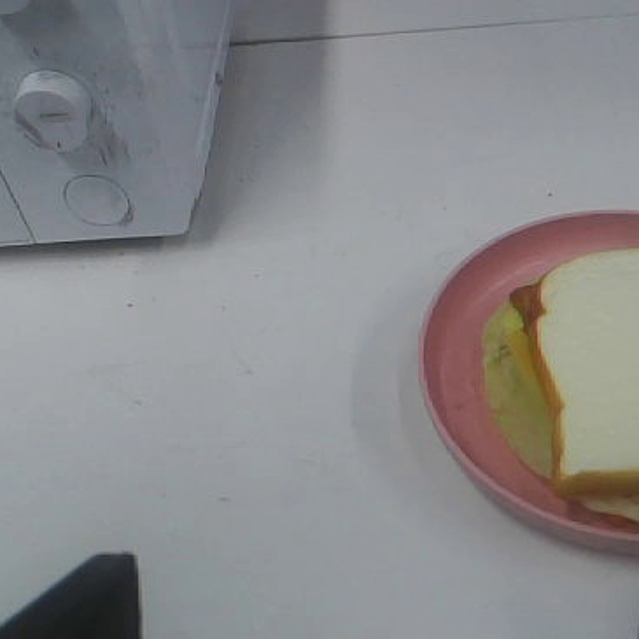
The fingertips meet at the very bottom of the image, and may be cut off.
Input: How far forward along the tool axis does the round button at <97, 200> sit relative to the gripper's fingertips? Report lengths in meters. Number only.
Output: 0.413
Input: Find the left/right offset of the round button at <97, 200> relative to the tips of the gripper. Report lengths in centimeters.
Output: left 16.0
